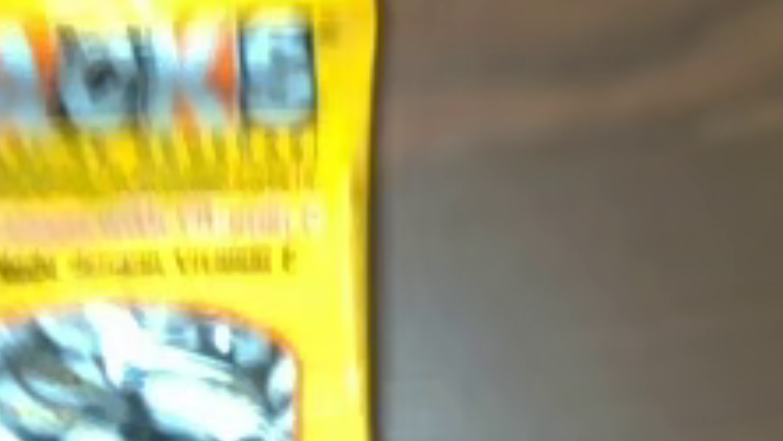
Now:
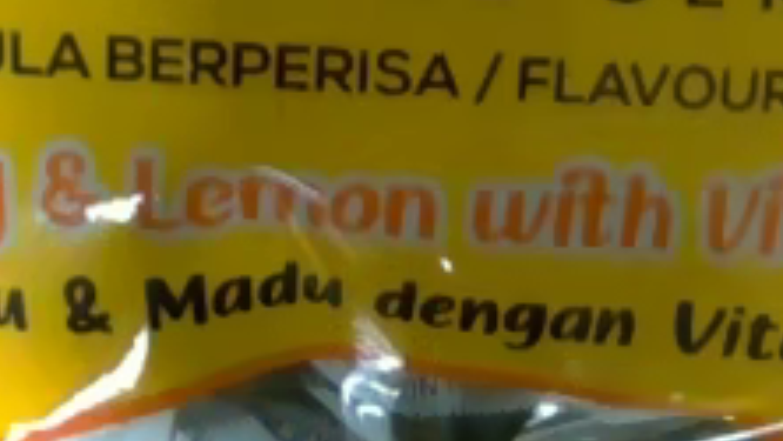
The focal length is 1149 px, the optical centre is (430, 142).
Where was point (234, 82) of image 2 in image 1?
[27, 198]
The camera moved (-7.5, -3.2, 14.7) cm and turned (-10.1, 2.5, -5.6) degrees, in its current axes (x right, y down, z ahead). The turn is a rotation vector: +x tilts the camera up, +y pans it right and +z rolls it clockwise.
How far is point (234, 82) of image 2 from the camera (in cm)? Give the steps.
In image 1: (27, 198)
Lens distortion: small
With the camera's turn undone = (27, 198) rotated by (10.1, -2.5, 5.6) degrees = (-28, -49)
Shift in x = -28 - 234 = -262 px
Pixels from centre = -28 - 430 = -458 px
Depth = (focal length × move right - pixels from centre × move ahead) / shift = (1149 × (-7.5) - (-458) × 14.7) / (-262) = (-8617.5 - (-6732.6)) / (-262) = -1884.9 / (-262) = 7.2 cm
